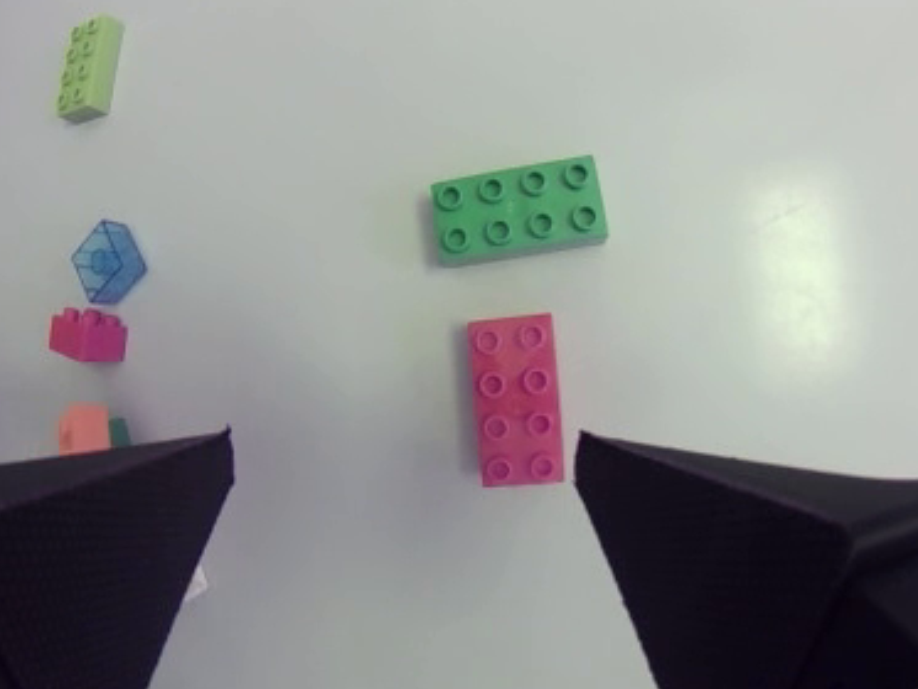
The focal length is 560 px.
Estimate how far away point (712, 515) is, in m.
0.07
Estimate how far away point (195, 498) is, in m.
0.09
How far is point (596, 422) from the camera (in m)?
0.21
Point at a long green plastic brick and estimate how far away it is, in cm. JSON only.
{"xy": [522, 210], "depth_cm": 20.1}
